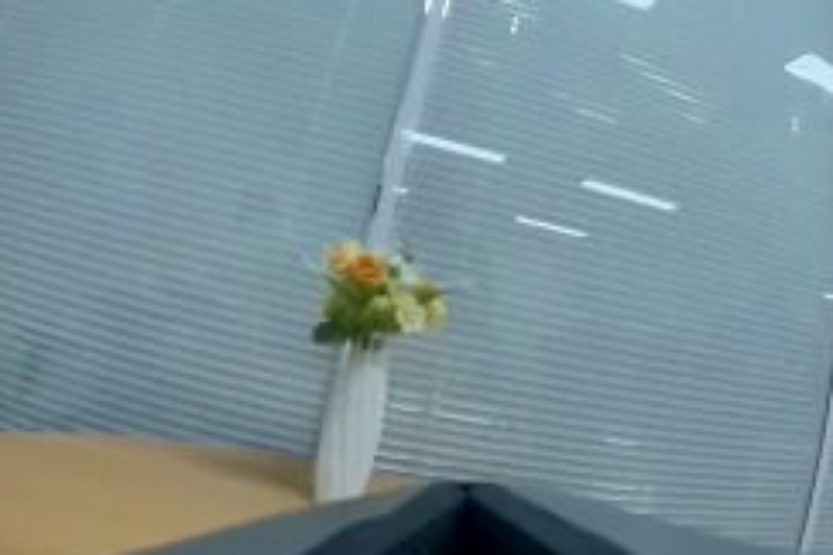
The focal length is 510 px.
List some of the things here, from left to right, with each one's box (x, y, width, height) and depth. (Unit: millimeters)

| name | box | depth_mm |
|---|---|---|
| yellow flower bouquet | [312, 240, 134, 113] | 589 |
| white vase | [315, 346, 72, 158] | 596 |

